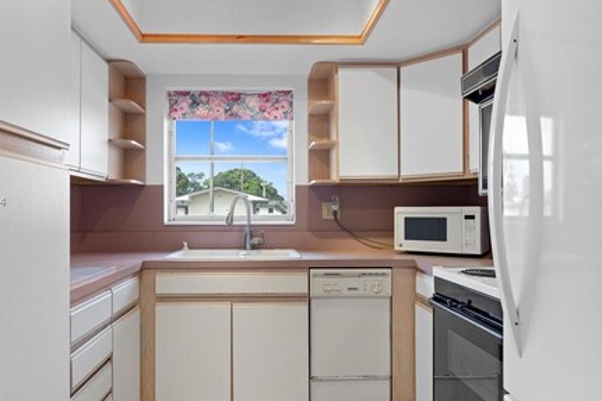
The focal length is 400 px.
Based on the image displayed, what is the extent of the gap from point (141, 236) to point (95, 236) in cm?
31

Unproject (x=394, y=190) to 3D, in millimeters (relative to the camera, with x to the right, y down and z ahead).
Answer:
(654, -68, 2906)

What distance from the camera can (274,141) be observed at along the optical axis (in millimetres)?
2989

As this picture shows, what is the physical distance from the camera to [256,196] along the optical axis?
295 cm

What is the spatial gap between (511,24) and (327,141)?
171cm

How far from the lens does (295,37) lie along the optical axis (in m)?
2.29

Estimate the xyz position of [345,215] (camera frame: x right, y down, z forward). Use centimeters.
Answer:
(31, 11, 289)

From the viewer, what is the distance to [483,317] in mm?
1454

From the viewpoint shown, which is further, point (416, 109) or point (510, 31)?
point (416, 109)

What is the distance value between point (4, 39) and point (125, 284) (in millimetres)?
1308

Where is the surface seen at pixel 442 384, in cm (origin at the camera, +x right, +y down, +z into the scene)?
(61, 81, 180)

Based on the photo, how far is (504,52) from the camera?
958 millimetres

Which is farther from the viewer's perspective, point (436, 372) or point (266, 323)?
point (266, 323)

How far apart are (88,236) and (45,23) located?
6.50 ft

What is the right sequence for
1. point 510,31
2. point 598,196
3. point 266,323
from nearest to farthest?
point 598,196 → point 510,31 → point 266,323

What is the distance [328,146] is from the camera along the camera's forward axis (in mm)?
2731

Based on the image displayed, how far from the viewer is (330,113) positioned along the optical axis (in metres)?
2.85

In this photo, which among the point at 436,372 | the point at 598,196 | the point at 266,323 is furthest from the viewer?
the point at 266,323

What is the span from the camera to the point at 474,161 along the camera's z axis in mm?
2267

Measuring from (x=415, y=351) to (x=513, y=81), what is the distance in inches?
68.6

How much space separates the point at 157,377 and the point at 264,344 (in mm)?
618

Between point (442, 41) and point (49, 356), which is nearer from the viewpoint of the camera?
point (49, 356)

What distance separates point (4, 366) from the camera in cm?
87
